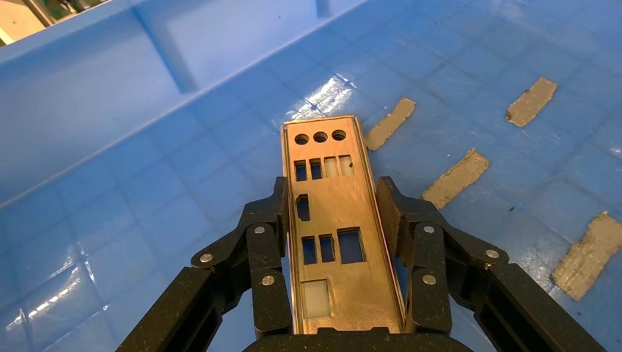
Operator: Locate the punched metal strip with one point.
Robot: (x=329, y=220)
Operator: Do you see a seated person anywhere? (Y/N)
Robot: N
